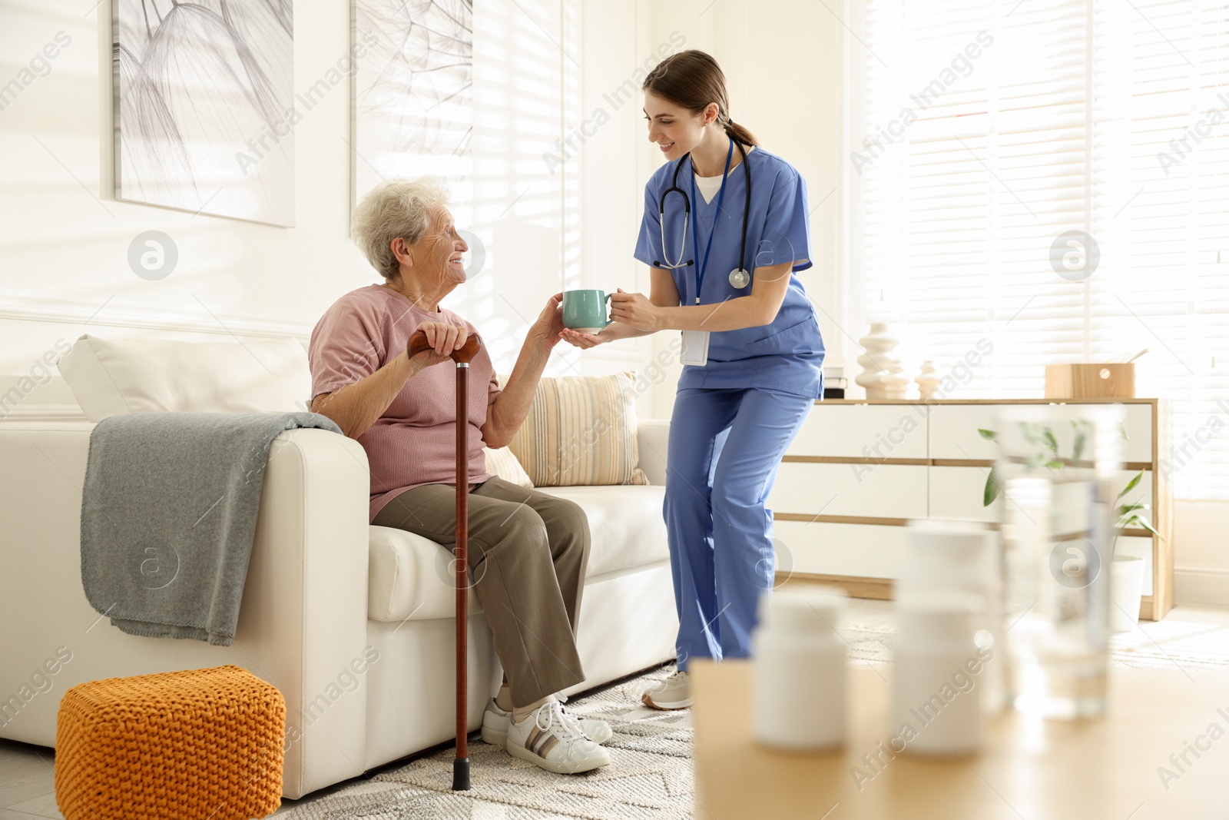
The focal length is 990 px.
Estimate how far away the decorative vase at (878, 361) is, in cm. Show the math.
Opposite edges: (880, 323), (880, 399)
Physical span ~ 29.4 cm
Apparent span = 399 - 323 = 76 px
Depth = focal length * physical span / apparent span = 990 * 29.4 / 76 = 383.0 cm
